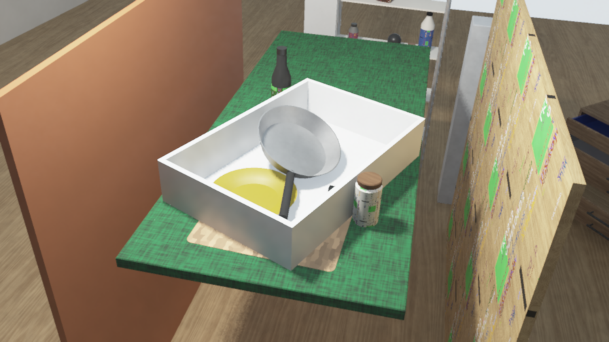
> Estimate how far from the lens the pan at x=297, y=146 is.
Around 157 cm.
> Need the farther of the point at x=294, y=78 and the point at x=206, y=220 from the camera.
The point at x=294, y=78.
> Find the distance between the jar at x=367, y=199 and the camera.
Around 132 cm.
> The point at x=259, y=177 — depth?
Around 150 cm.
